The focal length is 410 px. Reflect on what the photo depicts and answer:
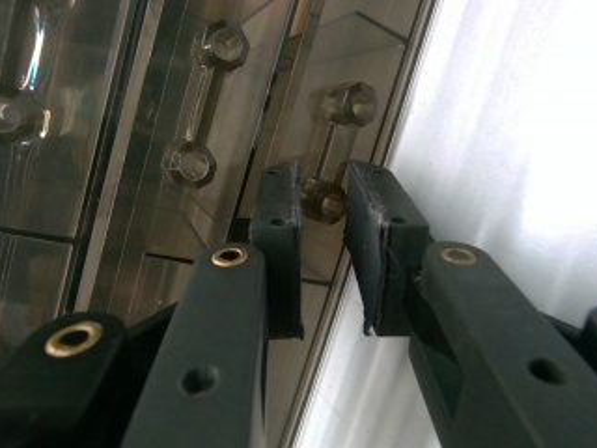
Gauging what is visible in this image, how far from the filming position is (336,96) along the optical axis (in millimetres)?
99

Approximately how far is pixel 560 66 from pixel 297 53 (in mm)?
54

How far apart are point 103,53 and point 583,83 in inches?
3.48

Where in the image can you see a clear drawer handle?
[323, 198]

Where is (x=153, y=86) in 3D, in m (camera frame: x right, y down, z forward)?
(-0.031, -0.029, 0.085)

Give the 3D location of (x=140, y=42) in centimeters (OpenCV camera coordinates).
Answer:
(-3.2, -3.7, 8.2)

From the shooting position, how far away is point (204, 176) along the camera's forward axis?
0.094m

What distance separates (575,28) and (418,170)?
40mm

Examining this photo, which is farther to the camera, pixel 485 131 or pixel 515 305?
pixel 485 131

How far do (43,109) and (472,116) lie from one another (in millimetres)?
88

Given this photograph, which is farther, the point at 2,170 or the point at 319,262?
the point at 319,262

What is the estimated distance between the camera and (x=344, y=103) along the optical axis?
0.097m

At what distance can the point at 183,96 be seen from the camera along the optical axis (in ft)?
0.287

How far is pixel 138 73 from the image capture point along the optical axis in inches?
3.29

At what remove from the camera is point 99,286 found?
9.1 centimetres

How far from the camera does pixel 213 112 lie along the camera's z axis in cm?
9.0

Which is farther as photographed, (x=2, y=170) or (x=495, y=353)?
(x=2, y=170)

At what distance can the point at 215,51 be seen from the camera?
86 millimetres
